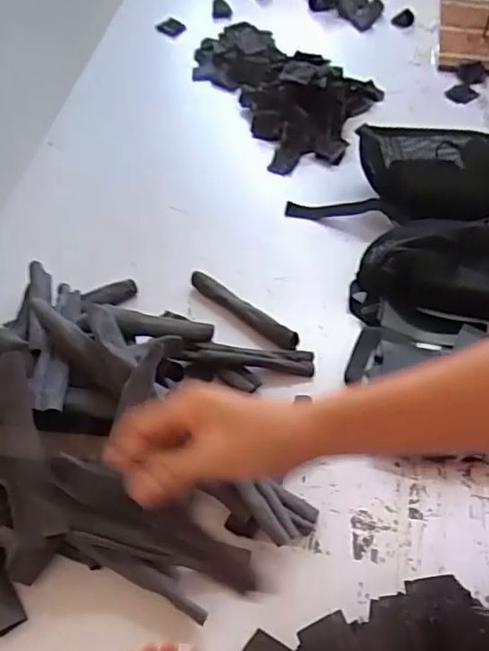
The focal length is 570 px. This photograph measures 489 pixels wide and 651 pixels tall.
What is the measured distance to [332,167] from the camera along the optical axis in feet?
3.42

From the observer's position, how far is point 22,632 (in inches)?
21.69

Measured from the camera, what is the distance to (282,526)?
578mm

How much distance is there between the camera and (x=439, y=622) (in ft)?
1.50

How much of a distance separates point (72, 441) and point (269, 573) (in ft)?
0.82

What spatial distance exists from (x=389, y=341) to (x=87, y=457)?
430 mm

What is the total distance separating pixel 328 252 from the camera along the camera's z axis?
37.93 inches

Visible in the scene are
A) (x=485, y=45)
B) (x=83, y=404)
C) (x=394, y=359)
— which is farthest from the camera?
(x=485, y=45)

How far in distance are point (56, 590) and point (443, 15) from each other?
1346mm

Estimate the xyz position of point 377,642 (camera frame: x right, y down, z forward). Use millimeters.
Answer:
(121, 289, 469)

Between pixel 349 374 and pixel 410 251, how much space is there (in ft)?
0.66

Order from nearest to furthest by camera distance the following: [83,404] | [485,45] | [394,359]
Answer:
[83,404], [394,359], [485,45]

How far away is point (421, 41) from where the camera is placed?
1394 millimetres

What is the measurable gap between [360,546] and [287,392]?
22.7 cm

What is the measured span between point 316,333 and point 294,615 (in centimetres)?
39.9

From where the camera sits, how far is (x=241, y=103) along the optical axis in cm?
116.2

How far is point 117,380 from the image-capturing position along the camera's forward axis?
2.083 ft

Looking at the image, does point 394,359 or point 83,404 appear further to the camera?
point 394,359

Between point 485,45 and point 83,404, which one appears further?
point 485,45

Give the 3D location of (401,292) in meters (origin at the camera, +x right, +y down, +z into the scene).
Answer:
(0.226, -0.041, 0.828)

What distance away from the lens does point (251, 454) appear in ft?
1.21

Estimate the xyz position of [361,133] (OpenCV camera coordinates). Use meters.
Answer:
(0.185, -0.286, 0.952)
